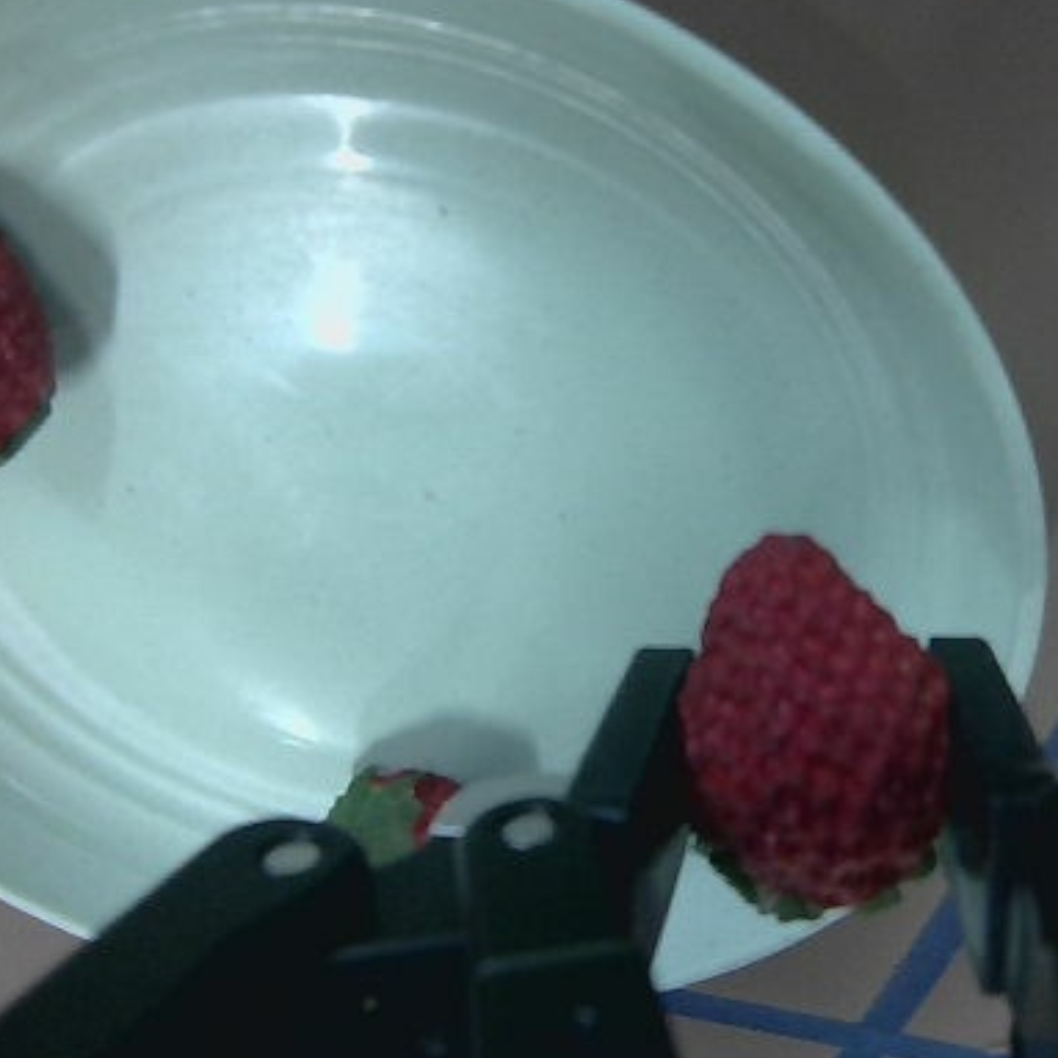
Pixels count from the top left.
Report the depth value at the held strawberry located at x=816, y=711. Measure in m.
0.122 m

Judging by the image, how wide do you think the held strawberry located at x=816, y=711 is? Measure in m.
0.027 m

